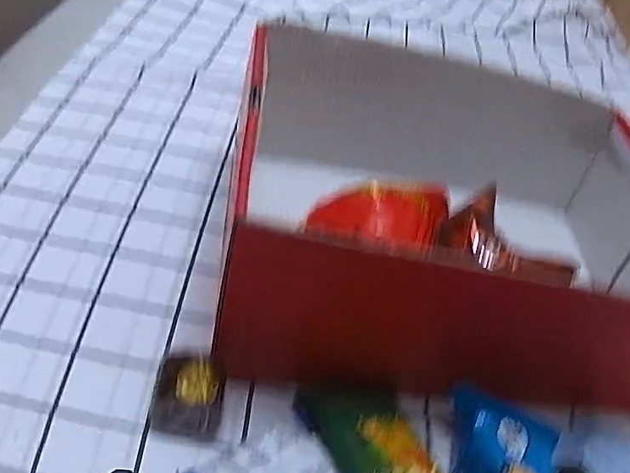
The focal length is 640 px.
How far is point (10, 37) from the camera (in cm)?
110.4
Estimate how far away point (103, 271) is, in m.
0.346
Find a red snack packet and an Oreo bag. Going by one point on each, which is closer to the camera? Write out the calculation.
Red snack packet: at (403, 216), depth ~ 33.2 cm
Oreo bag: at (502, 446), depth ~ 29.4 cm
Depths: 29.4 < 33.2
Closer to the camera: Oreo bag
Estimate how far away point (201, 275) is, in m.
0.363
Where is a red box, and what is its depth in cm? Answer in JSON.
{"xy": [337, 113], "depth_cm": 43.0}
